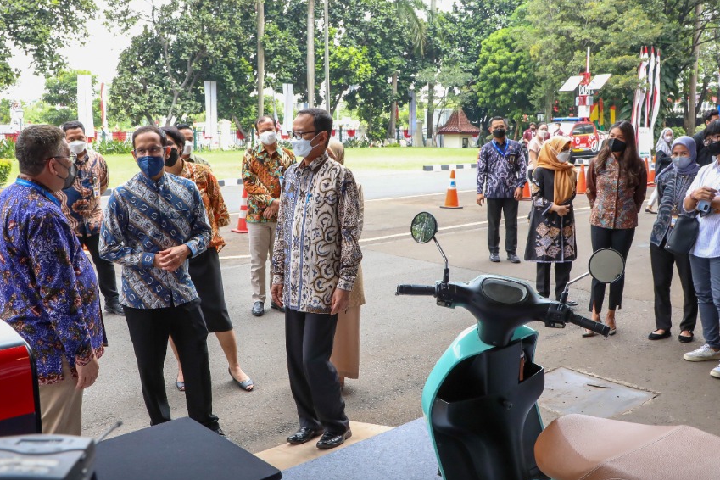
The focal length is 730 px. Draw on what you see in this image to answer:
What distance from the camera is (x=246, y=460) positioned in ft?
7.89

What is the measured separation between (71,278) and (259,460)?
1088 mm

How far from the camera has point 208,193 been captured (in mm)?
5548

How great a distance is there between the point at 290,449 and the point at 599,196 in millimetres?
3620

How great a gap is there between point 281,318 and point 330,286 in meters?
3.01

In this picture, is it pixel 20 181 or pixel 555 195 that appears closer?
pixel 20 181

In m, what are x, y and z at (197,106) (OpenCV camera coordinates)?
(-9.02, -7.40, 39.88)

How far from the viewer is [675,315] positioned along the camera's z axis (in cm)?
674

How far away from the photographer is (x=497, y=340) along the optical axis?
2633mm

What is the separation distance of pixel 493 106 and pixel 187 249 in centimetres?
4665

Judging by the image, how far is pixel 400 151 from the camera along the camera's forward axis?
132 feet

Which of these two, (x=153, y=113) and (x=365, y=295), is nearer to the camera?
(x=365, y=295)

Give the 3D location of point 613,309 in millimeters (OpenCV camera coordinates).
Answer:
(2075, 572, 6098)

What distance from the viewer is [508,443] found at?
2769mm

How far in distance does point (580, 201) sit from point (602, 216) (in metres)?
10.4

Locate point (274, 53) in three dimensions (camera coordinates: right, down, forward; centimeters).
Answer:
(-471, -1022, 3969)

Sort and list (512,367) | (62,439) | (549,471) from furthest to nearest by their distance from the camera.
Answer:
(512,367)
(549,471)
(62,439)

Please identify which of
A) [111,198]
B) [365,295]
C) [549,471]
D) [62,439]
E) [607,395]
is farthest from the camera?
[365,295]

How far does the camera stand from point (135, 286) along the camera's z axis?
11.8 ft

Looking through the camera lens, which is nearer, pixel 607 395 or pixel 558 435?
pixel 558 435

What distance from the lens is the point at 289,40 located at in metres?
40.2

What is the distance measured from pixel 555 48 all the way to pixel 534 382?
1246 inches

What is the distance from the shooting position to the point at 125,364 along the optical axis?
17.3 ft
